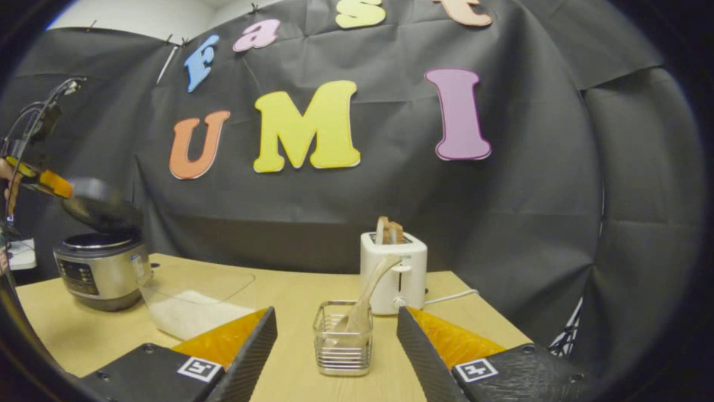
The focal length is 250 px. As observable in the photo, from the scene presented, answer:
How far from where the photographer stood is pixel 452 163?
61.8cm

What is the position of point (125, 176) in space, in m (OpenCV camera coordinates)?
(-1.126, -0.172, 0.830)

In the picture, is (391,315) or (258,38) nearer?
(391,315)

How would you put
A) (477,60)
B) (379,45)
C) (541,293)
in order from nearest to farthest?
(541,293) < (477,60) < (379,45)

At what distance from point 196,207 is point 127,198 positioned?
1.721ft

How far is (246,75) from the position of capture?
0.793 m

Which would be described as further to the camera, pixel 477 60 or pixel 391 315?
pixel 477 60

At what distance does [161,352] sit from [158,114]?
1.309m

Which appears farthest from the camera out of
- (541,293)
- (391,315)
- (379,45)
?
(379,45)

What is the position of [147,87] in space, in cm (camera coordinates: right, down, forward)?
(-110.1, -74.7, 85.8)

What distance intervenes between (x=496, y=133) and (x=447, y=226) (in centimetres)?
32.7

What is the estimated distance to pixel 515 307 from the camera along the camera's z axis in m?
0.559

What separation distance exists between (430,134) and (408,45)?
37.4cm

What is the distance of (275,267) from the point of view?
0.762 meters

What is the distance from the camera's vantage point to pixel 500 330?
0.341 m

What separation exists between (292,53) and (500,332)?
1.087 metres

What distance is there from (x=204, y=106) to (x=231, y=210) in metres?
0.531

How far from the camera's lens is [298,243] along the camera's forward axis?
0.733 m

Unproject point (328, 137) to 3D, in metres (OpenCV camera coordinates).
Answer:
(-0.079, -0.208, 0.699)

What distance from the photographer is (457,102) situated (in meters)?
0.592

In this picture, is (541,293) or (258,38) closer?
(541,293)

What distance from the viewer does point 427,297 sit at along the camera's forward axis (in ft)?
1.731

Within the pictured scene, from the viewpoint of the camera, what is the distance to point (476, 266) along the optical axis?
2.097 ft
